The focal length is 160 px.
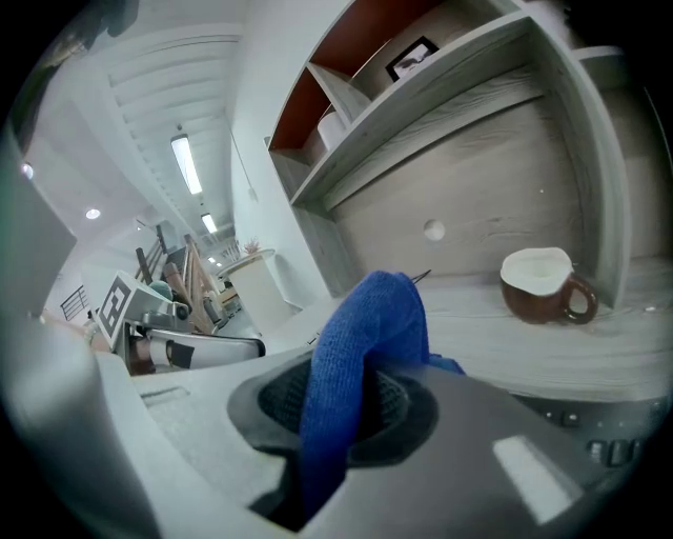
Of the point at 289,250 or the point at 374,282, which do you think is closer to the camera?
the point at 374,282

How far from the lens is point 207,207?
275.2cm

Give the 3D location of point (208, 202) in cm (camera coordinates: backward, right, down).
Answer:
(-263.1, -270.9, -136.2)

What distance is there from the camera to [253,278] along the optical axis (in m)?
1.072

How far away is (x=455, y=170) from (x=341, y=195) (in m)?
0.317

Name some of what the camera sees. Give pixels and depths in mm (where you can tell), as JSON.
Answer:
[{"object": "blue cloth", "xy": [369, 325], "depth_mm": 83}, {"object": "brown mug", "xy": [541, 281]}]

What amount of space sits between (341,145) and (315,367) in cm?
32.8

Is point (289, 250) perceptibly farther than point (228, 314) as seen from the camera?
No

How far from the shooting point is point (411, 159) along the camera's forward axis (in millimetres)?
284

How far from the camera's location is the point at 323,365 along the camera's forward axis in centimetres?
7.0

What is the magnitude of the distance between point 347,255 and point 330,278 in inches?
4.41

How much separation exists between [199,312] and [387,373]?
316.8 centimetres

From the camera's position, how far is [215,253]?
332.7 cm

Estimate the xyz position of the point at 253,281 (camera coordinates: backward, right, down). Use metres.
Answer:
(-1.072, -0.615, 0.100)

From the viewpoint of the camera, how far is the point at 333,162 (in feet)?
1.013

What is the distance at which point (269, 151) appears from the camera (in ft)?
1.432

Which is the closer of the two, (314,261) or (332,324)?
(332,324)

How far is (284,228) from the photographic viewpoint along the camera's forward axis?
111.2cm
